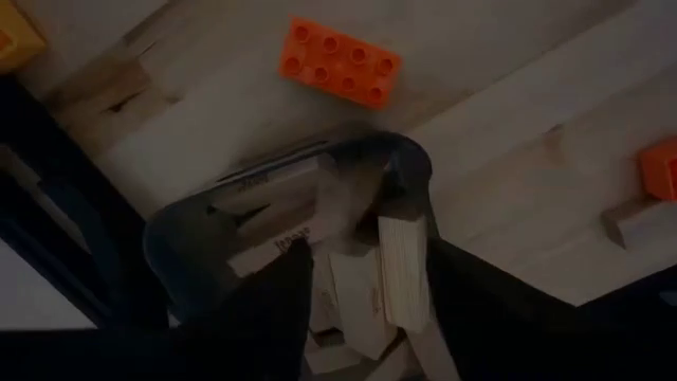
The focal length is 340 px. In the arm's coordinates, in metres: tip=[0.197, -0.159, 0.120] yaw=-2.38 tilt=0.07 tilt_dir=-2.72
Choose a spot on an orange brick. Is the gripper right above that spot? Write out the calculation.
Orange brick: at (341, 61)
Going straight down, the gripper lands at: (351, 176)
Gap right in the image: about -0.003 m
Gap up in the image: about 0.056 m
Image right, in the arm's axes = (cos(yaw), sin(yaw)) = (cos(-2.38), sin(-2.38)) = (-0.724, -0.690)
Image up, in the arm's axes = (-sin(yaw), cos(yaw)) = (0.690, -0.724)
Move = gap right * image right + gap up * image up = -0.003 * (-0.724, -0.690) + 0.056 * (0.690, -0.724) = (0.041, -0.038) m
New position = tip + move = (0.197, -0.159) + (0.041, -0.038) = (0.238, -0.197) m
Distance to move = sqrt(0.041^2 + (-0.038)^2) = 0.056 m
Lined up (within 0.02 m)? 0.056 >= 0.02, so no
